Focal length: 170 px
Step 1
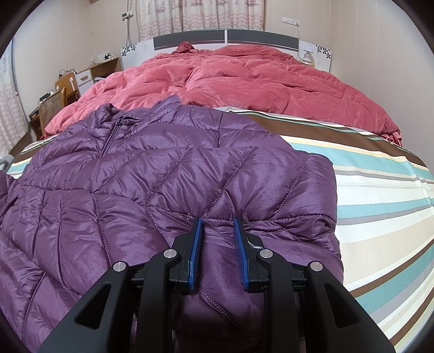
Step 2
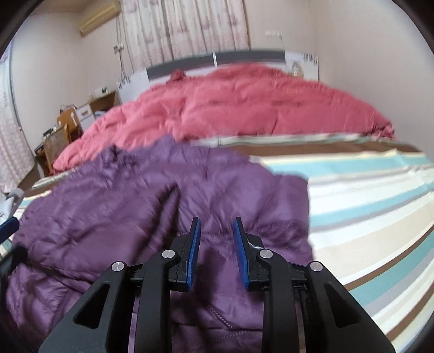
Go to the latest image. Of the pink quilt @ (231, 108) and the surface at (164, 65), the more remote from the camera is the surface at (164, 65).
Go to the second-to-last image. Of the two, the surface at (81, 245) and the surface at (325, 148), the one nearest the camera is the surface at (81, 245).
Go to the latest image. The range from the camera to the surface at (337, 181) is 0.197 meters.
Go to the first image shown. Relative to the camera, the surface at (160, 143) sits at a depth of 0.172 meters.
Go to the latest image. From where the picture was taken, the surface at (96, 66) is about 1.586 meters away.
